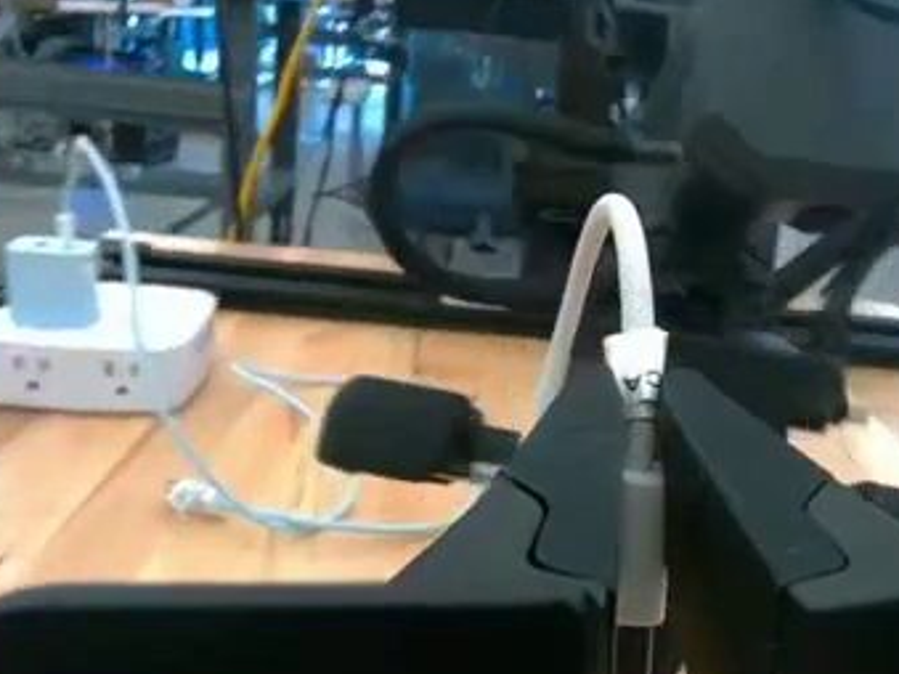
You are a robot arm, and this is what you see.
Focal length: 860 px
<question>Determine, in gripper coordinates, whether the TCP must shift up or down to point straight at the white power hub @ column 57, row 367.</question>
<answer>You'd move down.</answer>
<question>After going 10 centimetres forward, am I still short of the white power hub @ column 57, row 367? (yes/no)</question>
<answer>yes</answer>
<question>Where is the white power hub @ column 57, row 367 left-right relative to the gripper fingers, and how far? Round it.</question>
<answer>Estimate: 27 centimetres left.</answer>
